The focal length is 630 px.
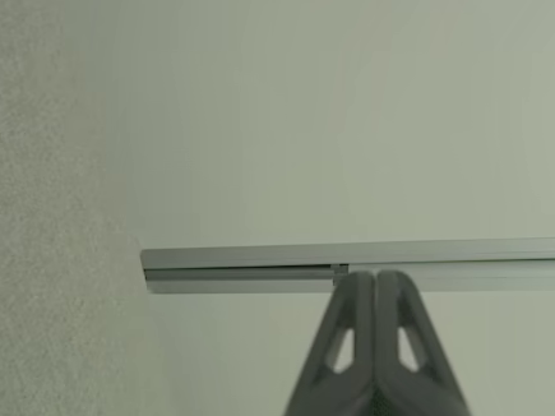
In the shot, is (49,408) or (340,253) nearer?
(49,408)

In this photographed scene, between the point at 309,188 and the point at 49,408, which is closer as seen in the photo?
the point at 49,408

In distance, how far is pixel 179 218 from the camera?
76.6cm

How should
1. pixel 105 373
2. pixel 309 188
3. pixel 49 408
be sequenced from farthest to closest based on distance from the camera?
pixel 309 188, pixel 105 373, pixel 49 408

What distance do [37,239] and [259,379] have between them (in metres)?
0.583

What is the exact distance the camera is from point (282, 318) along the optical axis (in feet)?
2.609

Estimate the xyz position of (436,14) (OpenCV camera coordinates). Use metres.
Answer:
(0.163, -0.199, 0.635)

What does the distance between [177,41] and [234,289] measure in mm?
295

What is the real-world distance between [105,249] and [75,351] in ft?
0.216

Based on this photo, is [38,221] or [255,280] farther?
[255,280]

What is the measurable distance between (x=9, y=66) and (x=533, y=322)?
2.160 feet

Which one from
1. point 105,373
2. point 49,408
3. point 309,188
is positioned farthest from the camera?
point 309,188

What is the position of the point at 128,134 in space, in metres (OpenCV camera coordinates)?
(-0.159, -0.080, 0.730)

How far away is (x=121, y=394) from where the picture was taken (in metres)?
0.369

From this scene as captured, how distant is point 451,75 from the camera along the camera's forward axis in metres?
0.654

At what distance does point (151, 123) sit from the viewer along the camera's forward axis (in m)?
0.727

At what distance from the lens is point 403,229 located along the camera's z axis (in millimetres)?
727

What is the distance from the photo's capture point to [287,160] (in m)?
0.718

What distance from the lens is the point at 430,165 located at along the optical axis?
69.3cm

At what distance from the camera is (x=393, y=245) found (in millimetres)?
736

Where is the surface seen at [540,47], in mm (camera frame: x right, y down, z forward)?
(273, -169, 628)

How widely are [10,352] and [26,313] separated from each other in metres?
0.019

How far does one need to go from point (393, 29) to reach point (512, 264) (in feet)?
1.011
